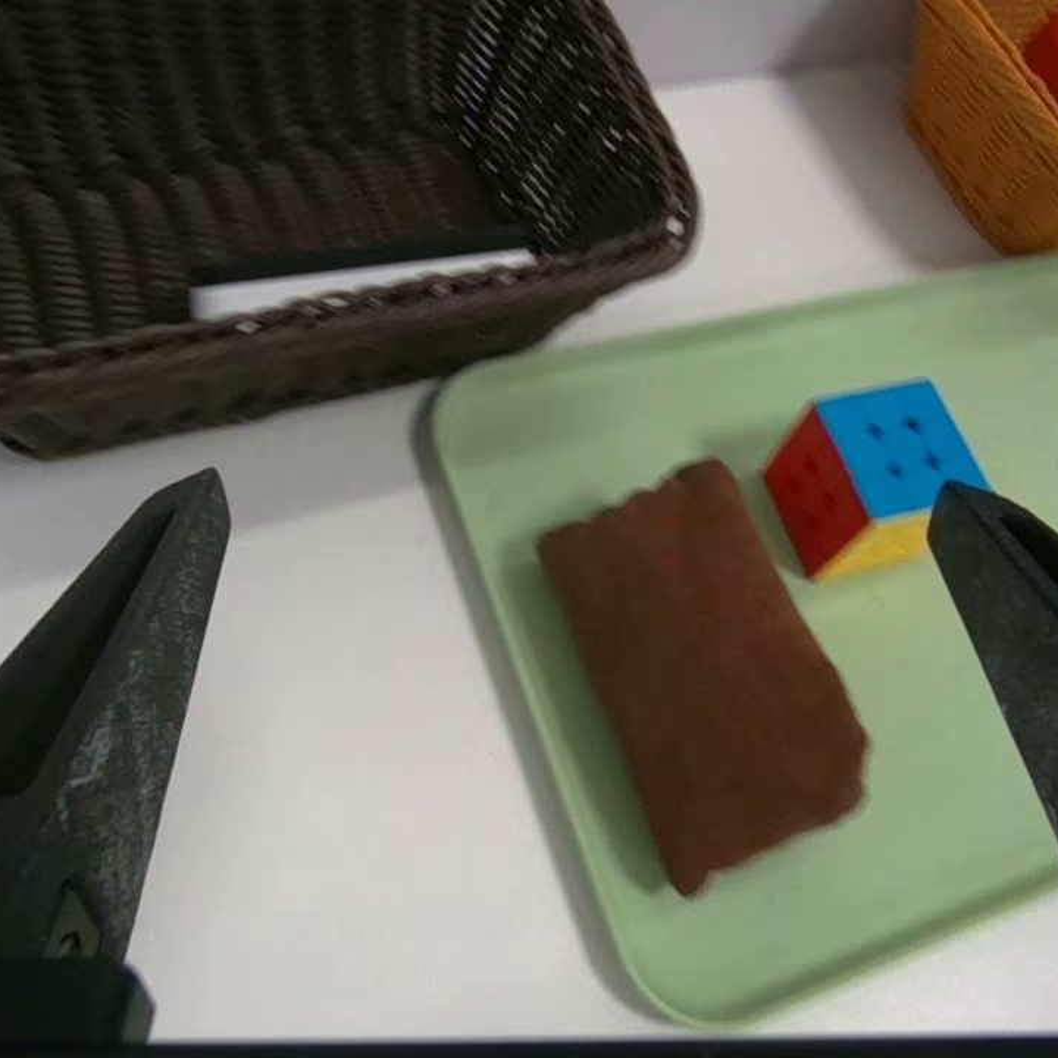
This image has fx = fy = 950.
> Is the width of the brown cloth above 20 centimetres?
[A] Yes
[B] No
B
> Depth-wise, the brown cloth or the orange basket at [1046, 193]: which comes first?
[A] the orange basket
[B] the brown cloth
B
> How long does the brown cloth measure from end to end?
[A] 6 centimetres
[B] 1 centimetre
[C] 3 centimetres
[D] 12 centimetres
D
